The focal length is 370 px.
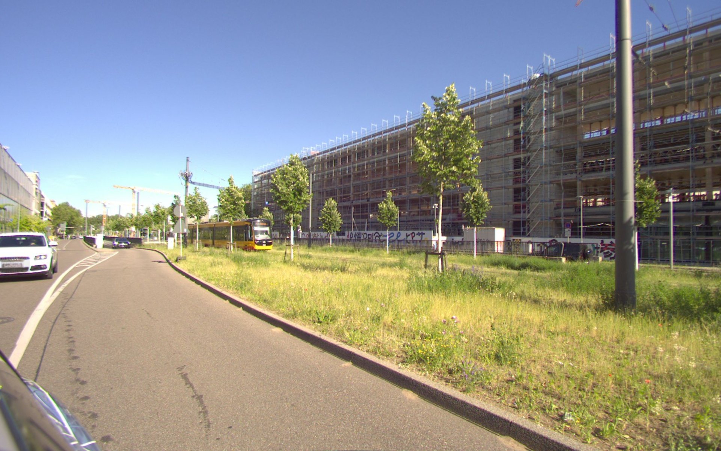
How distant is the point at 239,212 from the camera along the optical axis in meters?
27.7

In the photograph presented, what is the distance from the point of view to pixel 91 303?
8546 mm

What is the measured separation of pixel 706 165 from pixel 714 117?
3.92 meters

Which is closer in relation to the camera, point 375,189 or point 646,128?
point 646,128

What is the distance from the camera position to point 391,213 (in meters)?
36.1

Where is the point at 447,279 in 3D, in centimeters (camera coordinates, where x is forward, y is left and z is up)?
(1062, -263, -151)

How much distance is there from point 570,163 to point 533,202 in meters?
6.26

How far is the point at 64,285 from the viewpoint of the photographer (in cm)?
1178

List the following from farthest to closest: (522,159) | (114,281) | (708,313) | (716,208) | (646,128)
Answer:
(522,159), (646,128), (716,208), (114,281), (708,313)

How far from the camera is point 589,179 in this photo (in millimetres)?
39581

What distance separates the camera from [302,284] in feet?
35.5

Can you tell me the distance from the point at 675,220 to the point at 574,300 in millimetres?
35170

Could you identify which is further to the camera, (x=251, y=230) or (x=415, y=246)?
(x=415, y=246)

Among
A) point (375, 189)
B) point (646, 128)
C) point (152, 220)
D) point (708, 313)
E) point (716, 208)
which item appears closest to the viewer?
point (708, 313)

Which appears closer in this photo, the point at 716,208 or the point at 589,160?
the point at 716,208

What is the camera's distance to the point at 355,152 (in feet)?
253

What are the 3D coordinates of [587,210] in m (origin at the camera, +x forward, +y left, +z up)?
(40.82, -25.30, 1.44)

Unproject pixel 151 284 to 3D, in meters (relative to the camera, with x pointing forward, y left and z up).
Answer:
(11.97, 6.50, -1.87)

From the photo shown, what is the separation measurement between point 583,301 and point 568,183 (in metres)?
39.5

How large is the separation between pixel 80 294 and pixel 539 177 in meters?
46.5

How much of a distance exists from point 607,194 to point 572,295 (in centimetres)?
4142

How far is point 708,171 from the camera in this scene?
3498 centimetres

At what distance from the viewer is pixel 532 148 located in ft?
144
